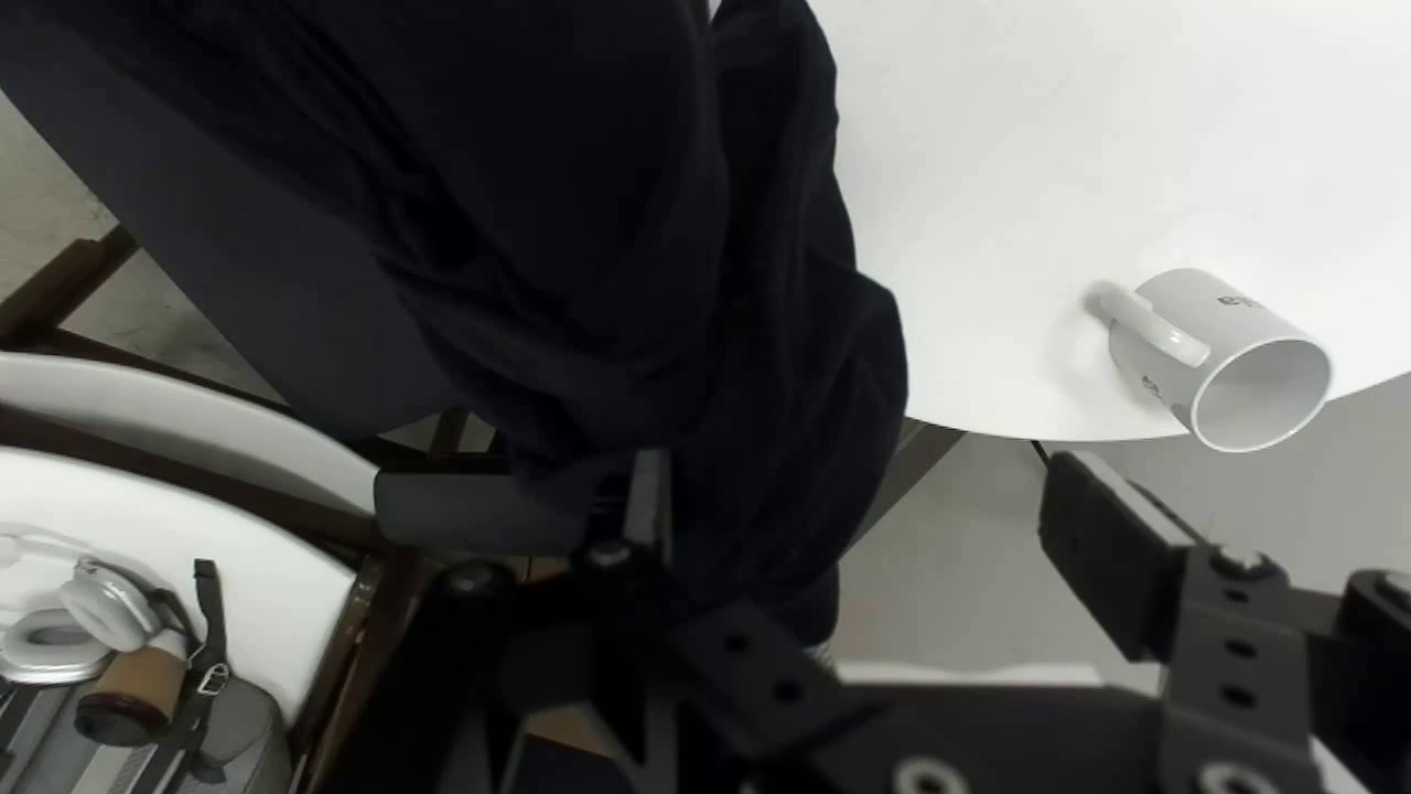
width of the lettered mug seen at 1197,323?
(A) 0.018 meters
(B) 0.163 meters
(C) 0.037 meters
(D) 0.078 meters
(D) 0.078 meters
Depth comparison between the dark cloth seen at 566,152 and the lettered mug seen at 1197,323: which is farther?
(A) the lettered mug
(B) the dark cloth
(A) the lettered mug
